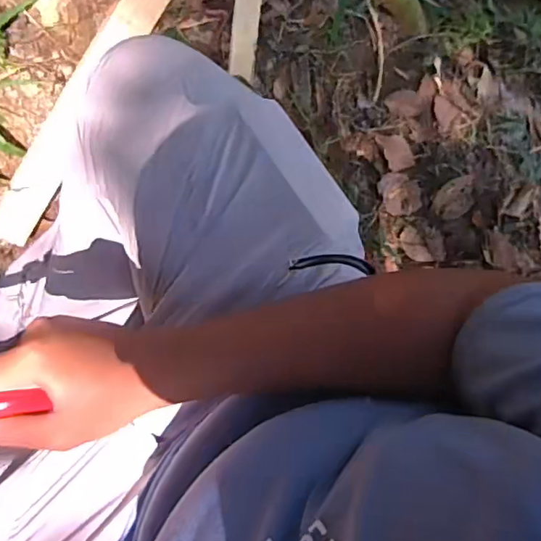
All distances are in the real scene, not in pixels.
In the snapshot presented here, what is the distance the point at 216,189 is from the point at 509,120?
77.8 cm

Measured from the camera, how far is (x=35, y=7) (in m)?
0.617

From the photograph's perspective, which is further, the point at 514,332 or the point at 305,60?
the point at 305,60

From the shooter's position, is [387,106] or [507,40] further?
[507,40]

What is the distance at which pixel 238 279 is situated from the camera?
19.69 inches

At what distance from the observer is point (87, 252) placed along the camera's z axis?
60.0cm

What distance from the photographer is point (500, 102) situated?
1.038 meters

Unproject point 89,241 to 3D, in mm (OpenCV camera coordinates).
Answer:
(-199, -33, 598)

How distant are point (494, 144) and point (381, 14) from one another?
1.106ft

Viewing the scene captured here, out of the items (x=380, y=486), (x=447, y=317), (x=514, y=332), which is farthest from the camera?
(x=447, y=317)

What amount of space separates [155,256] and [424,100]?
2.113 ft

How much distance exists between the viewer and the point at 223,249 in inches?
19.66

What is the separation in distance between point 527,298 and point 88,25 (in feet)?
1.912

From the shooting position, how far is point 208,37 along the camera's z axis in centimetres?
70.8

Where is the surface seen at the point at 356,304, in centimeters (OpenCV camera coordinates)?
(6.1, 2.3, 39.2)

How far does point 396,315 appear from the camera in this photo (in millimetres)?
383

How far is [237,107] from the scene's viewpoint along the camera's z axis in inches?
20.17

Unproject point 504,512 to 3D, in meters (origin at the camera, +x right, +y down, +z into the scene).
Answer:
(0.091, 0.093, 0.222)

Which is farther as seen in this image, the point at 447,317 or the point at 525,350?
the point at 447,317

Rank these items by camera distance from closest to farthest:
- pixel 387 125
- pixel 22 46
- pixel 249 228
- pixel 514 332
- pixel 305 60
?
1. pixel 514 332
2. pixel 249 228
3. pixel 22 46
4. pixel 305 60
5. pixel 387 125

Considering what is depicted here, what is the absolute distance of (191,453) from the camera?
1.445 feet

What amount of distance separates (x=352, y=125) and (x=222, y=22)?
29.9 cm

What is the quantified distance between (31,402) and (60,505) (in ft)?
0.595
